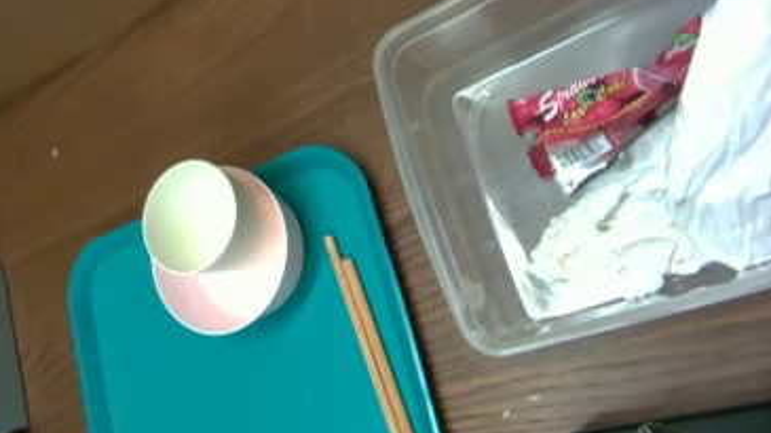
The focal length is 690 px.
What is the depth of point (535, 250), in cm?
40.6
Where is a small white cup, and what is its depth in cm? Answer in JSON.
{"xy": [199, 218], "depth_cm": 45.6}
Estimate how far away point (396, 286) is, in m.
0.459
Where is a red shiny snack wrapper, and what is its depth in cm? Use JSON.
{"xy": [584, 119], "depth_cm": 37.9}
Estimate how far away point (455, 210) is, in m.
0.447
